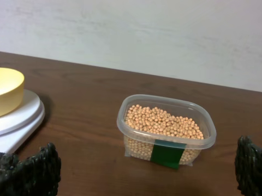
Q: What's the left-right separation from the fingertips to the white scale near (4, 126) (m)?
A: left: 0.219 meters
Q: how far forward must the claw go to be level with the white scale near (4, 126)
Report lengths in m.
A: approx. 0.158 meters
